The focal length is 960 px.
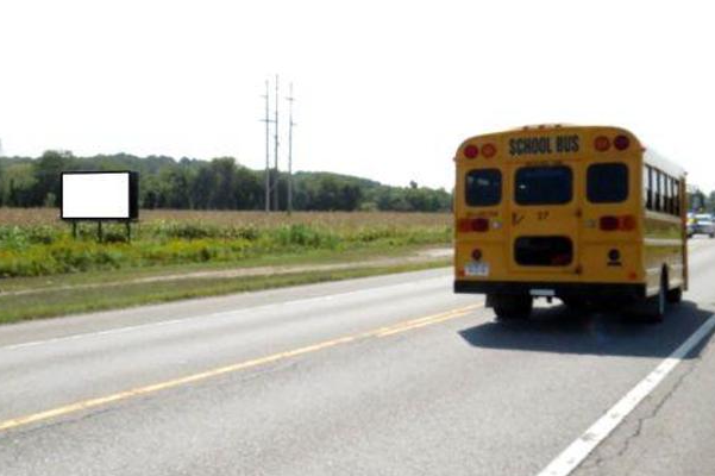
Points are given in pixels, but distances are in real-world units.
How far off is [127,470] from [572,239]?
9313 mm

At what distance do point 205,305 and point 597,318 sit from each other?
7667 mm

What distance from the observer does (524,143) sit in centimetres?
1439

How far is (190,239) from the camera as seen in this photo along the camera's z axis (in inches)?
1775

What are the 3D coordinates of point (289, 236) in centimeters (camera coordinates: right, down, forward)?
(-344, -9, 4843)

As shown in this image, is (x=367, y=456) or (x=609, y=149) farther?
(x=609, y=149)

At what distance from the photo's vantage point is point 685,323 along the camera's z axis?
15227mm

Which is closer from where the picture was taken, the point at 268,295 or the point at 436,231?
the point at 268,295

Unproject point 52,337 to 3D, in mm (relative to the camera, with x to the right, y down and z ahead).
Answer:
(-4392, 1433, 13703)

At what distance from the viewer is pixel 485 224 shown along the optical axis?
14543 mm

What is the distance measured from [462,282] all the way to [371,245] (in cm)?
3689

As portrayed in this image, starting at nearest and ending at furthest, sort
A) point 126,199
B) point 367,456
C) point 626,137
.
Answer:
point 367,456
point 626,137
point 126,199

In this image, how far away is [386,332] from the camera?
13507 millimetres

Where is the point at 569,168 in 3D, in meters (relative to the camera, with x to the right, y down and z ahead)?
(3.09, -1.02, 14.01)

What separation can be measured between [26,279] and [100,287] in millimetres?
5421

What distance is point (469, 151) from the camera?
14773 millimetres

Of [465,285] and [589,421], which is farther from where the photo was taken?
[465,285]

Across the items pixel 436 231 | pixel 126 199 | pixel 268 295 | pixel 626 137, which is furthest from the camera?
pixel 436 231

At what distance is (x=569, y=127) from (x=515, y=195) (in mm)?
1270

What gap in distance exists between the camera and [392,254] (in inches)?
1701

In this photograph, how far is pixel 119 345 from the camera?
12.5m

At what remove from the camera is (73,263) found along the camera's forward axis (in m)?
31.7

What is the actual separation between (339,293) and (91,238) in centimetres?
2021
